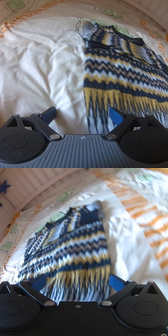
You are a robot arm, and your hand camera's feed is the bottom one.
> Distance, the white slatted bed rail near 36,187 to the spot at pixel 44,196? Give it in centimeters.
around 19.2 cm
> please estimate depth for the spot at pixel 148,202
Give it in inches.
around 9.0 in
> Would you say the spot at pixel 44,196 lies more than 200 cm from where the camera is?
no
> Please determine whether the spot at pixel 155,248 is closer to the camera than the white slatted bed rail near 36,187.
yes
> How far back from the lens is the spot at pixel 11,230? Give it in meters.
around 0.845 m
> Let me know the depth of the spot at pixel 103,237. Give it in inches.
around 9.0 in
